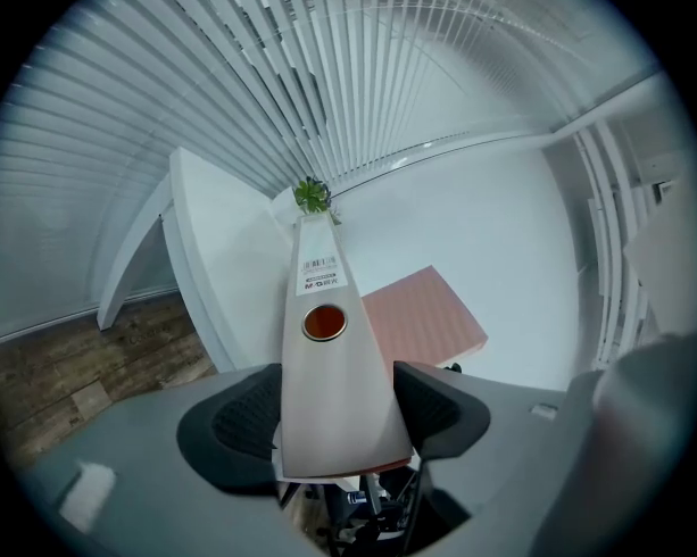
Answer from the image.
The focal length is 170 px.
* **estimated depth of the spot at pixel <248, 304>:** 19.0 cm
* **the spot at pixel <229, 196> depth value:** 23.2 cm
* **measured depth of the spot at pixel <362, 229>:** 87.8 cm
* **the spot at pixel <454, 198> depth:** 82.7 cm
* **depth at the spot at pixel <259, 127>:** 22.1 cm
